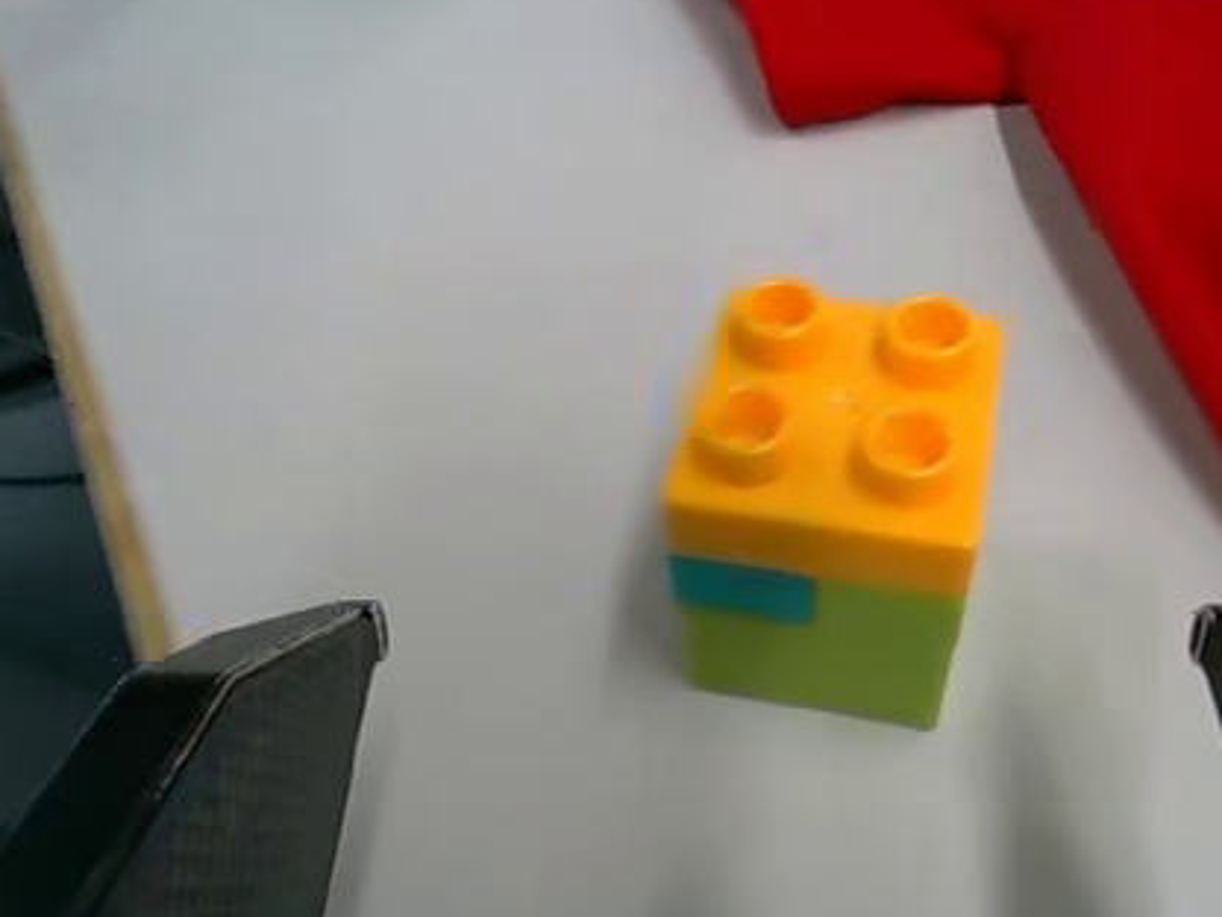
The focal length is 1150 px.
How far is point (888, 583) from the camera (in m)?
0.115
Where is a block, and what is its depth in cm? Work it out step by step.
Pixel: (832, 521)
Endpoints: (692, 417), (987, 451)
Apparent size = √((987 - 692)² + (451 - 417)²) = 297 px
Physical size ≈ 2.9 cm
Distance = focal length × physical size / apparent size = 1150 × 2.9 / 297 = 11.2 cm
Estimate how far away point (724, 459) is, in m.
0.111
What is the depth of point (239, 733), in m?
0.073
